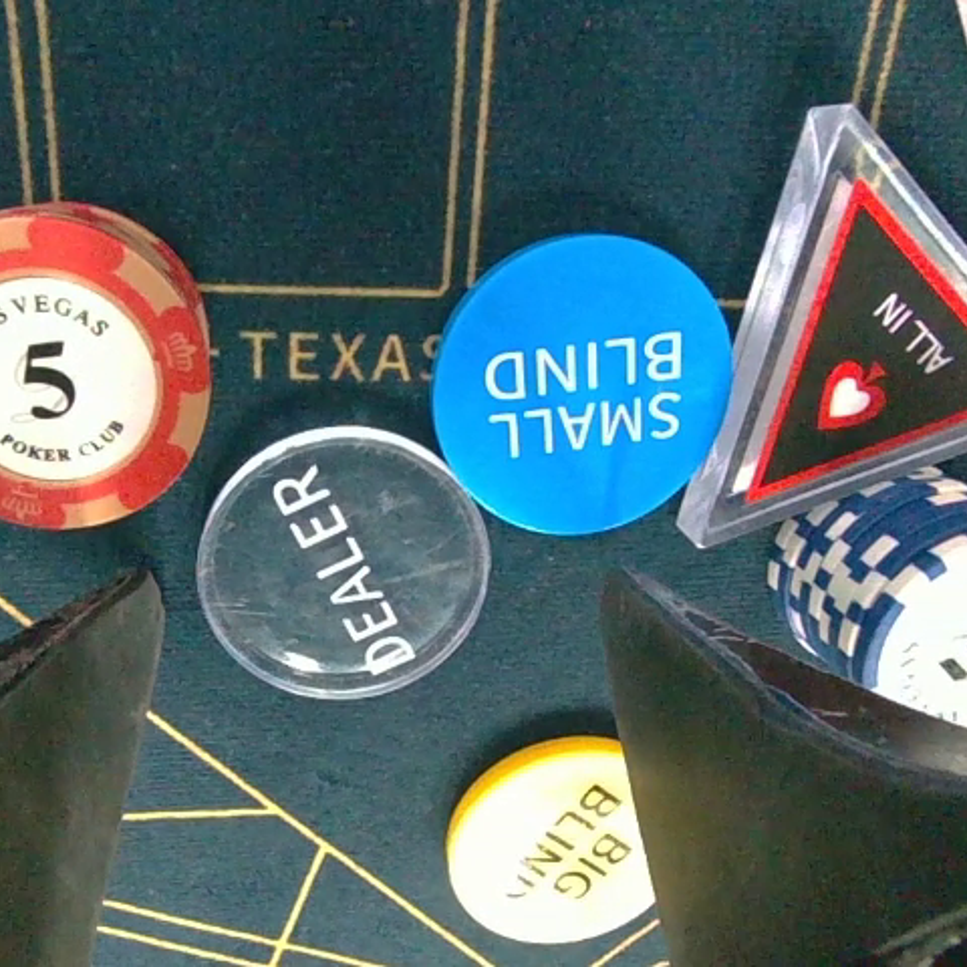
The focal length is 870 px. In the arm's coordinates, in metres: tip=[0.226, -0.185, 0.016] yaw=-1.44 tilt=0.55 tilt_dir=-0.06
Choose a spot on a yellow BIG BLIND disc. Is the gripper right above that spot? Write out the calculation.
Yellow BIG BLIND disc: at (540, 847)
Going straight down, the gripper lands at: (367, 576)
Gap right in the image: about 0.034 m
Gap up in the image: about -0.061 m
Image right, in the arm's axes = (cos(yaw), sin(yaw)) = (cos(-1.44), sin(-1.44)) = (0.130, -0.991)
Image up, in the arm's axes = (-sin(yaw), cos(yaw)) = (0.991, 0.130)
Move = gap right * image right + gap up * image up = 0.034 * (0.130, -0.991) + (-0.061) * (0.991, 0.130) = (-0.056, -0.042) m
New position = tip + move = (0.226, -0.185) + (-0.056, -0.042) = (0.170, -0.227) m
Distance to move = sqrt((-0.056)^2 + (-0.042)^2) = 0.070 m
Lined up (within 0.02 m)? 0.070 >= 0.02, so no
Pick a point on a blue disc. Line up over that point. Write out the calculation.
Blue disc: at (583, 373)
Going straight down, the gripper lands at: (367, 576)
Gap right in the image: about 0.034 m
Gap up in the image: about 0.037 m
Image right, in the arm's axes = (cos(yaw), sin(yaw)) = (cos(-1.44), sin(-1.44)) = (0.130, -0.991)
Image up, in the arm's axes = (-sin(yaw), cos(yaw)) = (0.991, 0.130)
Move = gap right * image right + gap up * image up = 0.034 * (0.130, -0.991) + 0.037 * (0.991, 0.130) = (0.041, -0.029) m
New position = tip + move = (0.226, -0.185) + (0.041, -0.029) = (0.267, -0.214) m
Distance to move = sqrt(0.041^2 + (-0.029)^2) = 0.050 m
Lined up already (within 0.02 m)? 0.050 >= 0.02, so no
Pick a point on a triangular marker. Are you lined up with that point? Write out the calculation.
Triangular marker: at (897, 367)
Going straight down, the gripper lands at: (367, 576)
Gap right in the image: about 0.087 m
Gap up in the image: about 0.037 m
Image right, in the arm's axes = (cos(yaw), sin(yaw)) = (cos(-1.44), sin(-1.44)) = (0.130, -0.991)
Image up, in the arm's axes = (-sin(yaw), cos(yaw)) = (0.991, 0.130)
Move = gap right * image right + gap up * image up = 0.087 * (0.130, -0.991) + 0.037 * (0.991, 0.130) = (0.048, -0.081) m
New position = tip + move = (0.226, -0.185) + (0.048, -0.081) = (0.274, -0.266) m
Distance to move = sqrt(0.048^2 + (-0.081)^2) = 0.094 m
Lined up (within 0.02 m)? 0.094 >= 0.02, so no
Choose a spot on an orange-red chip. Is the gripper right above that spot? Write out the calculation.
Orange-red chip: at (43, 321)
Going straight down, the gripper lands at: (367, 576)
Gap right in the image: about -0.042 m
Gap up in the image: about 0.050 m
Image right, in the arm's axes = (cos(yaw), sin(yaw)) = (cos(-1.44), sin(-1.44)) = (0.130, -0.991)
Image up, in the arm's axes = (-sin(yaw), cos(yaw)) = (0.991, 0.130)
Move = gap right * image right + gap up * image up = -0.042 * (0.130, -0.991) + 0.050 * (0.991, 0.130) = (0.044, 0.048) m
New position = tip + move = (0.226, -0.185) + (0.044, 0.048) = (0.270, -0.137) m
Distance to move = sqrt(0.044^2 + 0.048^2) = 0.065 m
Lined up (within 0.02 m)? 0.065 >= 0.02, so no
